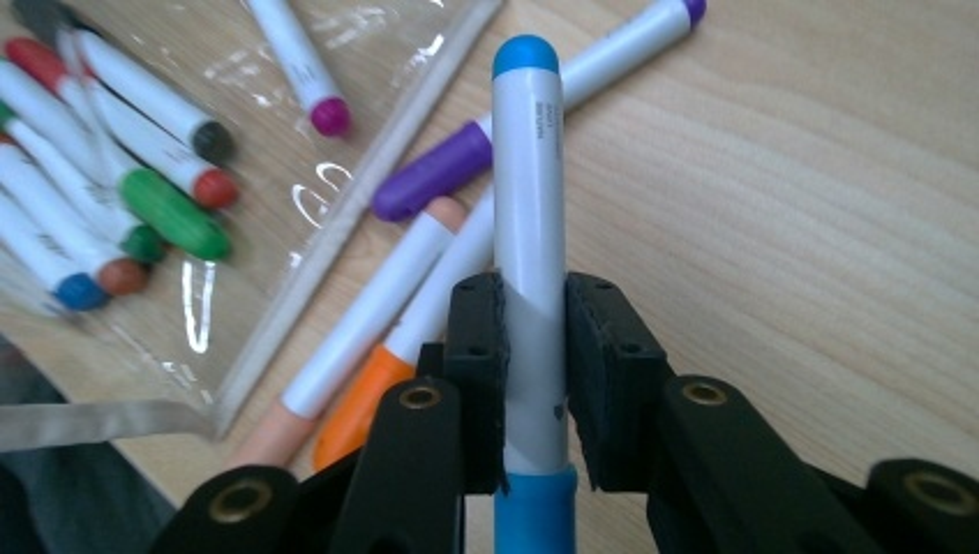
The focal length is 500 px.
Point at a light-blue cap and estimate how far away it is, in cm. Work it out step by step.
Location: (77, 294)
Opposite edges: (68, 308), (94, 282)
Size in pixels = sqrt((94 - 68)^2 + (308 - 282)^2) = 37 px
Real size: about 1.4 cm
Depth = focal length * real size / size in pixels = 500 * 1.4 / 37 = 18.9 cm
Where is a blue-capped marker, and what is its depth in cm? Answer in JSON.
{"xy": [534, 508], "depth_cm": 9.5}
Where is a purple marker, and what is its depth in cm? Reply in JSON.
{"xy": [458, 160], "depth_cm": 17.4}
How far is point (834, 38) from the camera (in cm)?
17.1
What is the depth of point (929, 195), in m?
0.16
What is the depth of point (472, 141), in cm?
17.2
